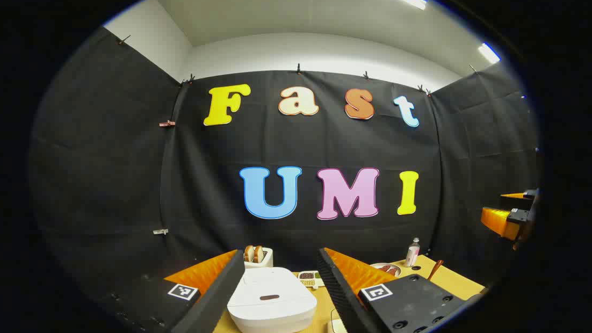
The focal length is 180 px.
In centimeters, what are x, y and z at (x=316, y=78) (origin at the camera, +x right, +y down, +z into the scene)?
(14.9, -66.1, 99.5)

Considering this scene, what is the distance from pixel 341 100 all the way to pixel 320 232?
2.871ft

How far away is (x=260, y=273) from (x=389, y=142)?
987 millimetres

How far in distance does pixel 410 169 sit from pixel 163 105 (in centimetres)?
159.1

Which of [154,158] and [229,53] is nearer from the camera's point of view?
[154,158]

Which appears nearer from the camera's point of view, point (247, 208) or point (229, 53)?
point (247, 208)

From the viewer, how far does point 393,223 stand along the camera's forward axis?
0.825 m

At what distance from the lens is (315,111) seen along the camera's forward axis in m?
0.957

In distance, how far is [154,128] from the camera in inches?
28.71

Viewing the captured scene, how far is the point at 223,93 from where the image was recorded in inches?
36.60

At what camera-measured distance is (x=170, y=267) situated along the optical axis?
65.7cm

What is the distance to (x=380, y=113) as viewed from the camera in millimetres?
943

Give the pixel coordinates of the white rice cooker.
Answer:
(269, 306)

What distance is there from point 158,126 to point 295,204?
95.9 cm

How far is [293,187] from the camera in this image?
0.882 m

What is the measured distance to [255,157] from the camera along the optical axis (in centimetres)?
89.7

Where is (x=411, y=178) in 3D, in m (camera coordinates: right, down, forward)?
(0.704, 0.069, 0.870)
